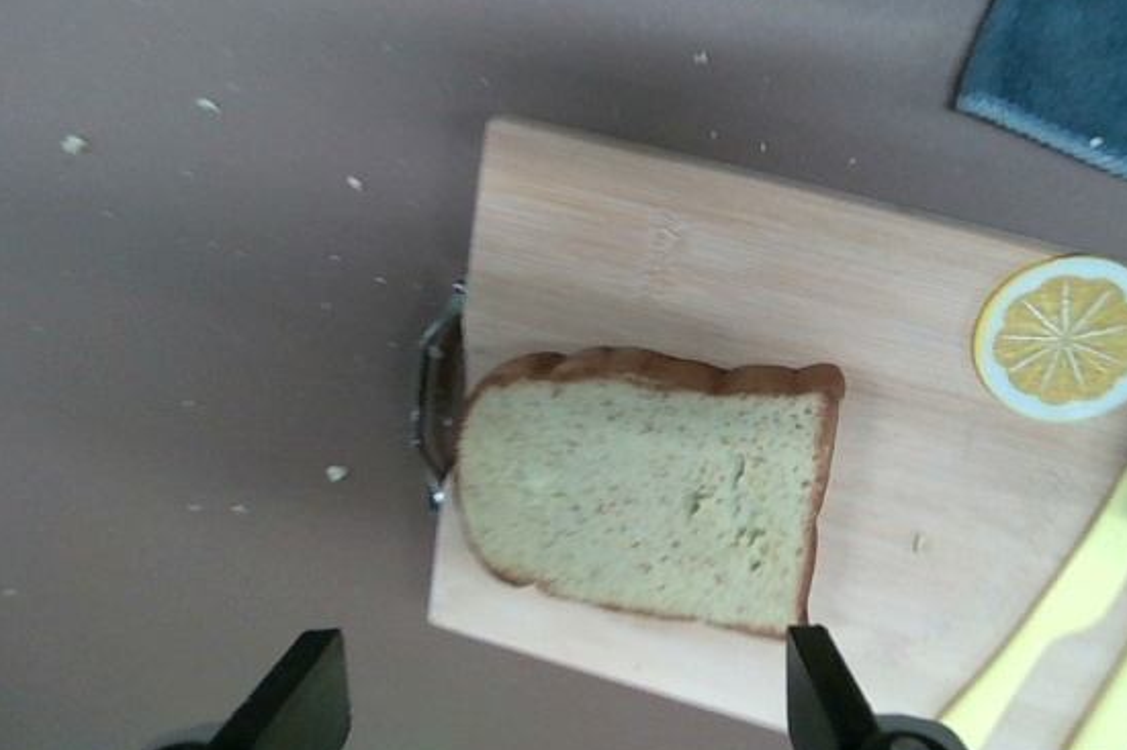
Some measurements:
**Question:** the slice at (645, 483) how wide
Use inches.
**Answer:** Approximately 5.4 in.

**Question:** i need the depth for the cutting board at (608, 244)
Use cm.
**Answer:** Around 28.0 cm.

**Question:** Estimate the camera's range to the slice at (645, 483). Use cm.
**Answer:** 29.7 cm.

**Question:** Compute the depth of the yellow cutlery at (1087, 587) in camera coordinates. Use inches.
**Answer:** It's roughly 11.6 in from the lens.

